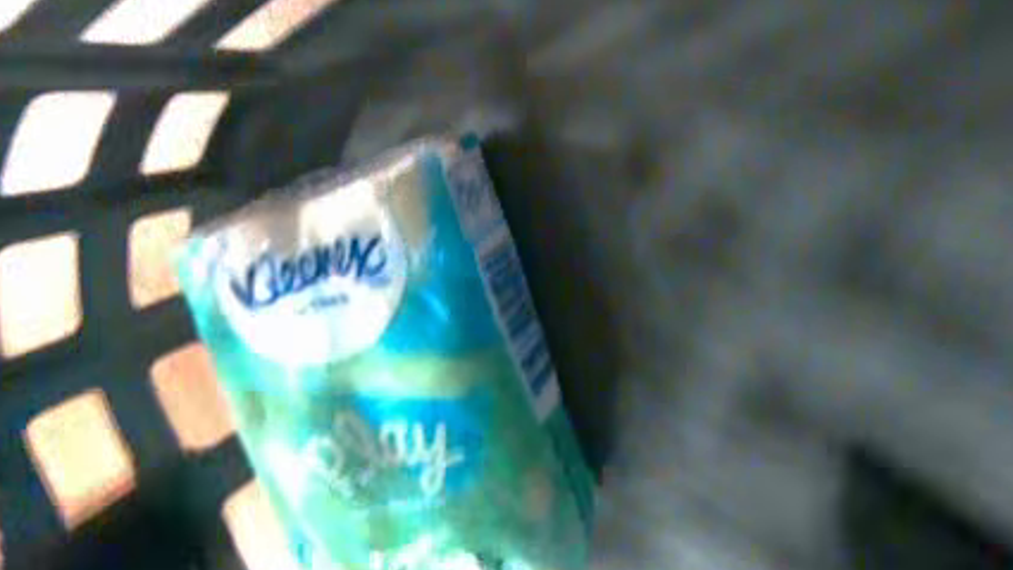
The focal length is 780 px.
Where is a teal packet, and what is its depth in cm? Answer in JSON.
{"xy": [356, 285], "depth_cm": 12.2}
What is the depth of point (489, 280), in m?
0.126
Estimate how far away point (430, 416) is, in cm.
12.3
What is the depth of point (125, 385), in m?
0.134
